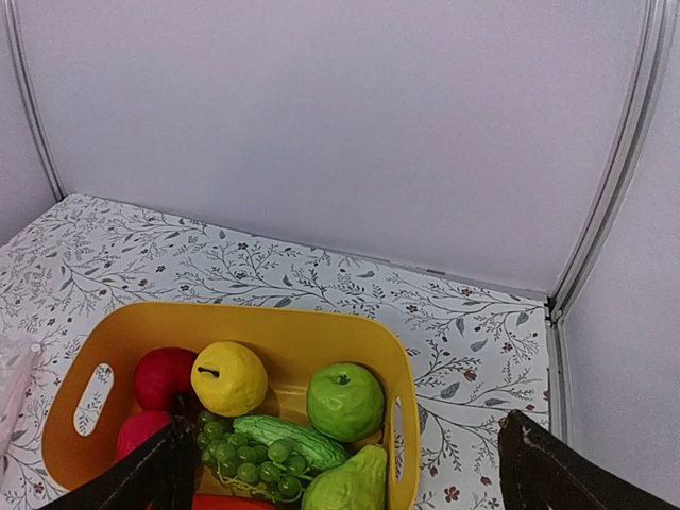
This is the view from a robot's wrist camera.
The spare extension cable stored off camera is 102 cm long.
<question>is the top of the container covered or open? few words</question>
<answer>open, no lid</answer>
<question>how much deeper in the frame is the cucumber at pixel (292, 438) than the green pear at pixel (351, 483)
Report lengths in cm.</question>
<answer>5.8</answer>
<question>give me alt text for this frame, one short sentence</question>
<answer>A yellow basket of toy fruit and vegetables on a white surface with a floral pattern.</answer>
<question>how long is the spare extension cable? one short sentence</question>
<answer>The spare extension cable is 102 cm long.</answer>
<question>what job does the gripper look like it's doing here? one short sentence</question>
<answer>It looks like it's picking or placing toy fruit and vegetables in a yellow basket.</answer>
<question>What depth would a depth sensor at the camera report for the yellow fruit at pixel (227, 376)? Report lengths in cm.</question>
<answer>31.0</answer>
<question>What's the distance from my viewpoint to the surface at (497, 156)? Report lengths in cm.</question>
<answer>43.2</answer>
